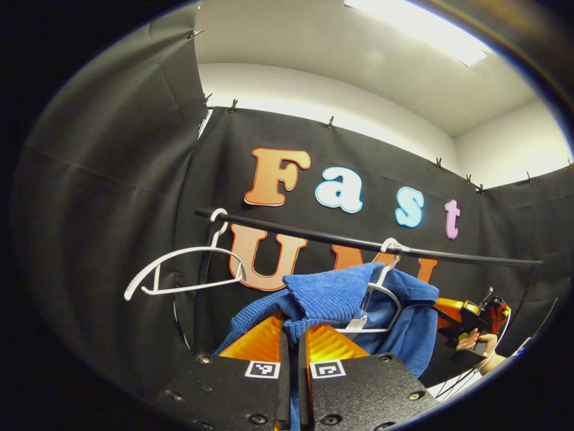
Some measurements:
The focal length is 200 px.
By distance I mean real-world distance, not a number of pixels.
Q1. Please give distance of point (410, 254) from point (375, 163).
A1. Around 76.3 cm.

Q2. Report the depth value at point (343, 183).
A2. Depth: 83.8 cm.

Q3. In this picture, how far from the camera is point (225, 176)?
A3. Looks like 82.1 cm.

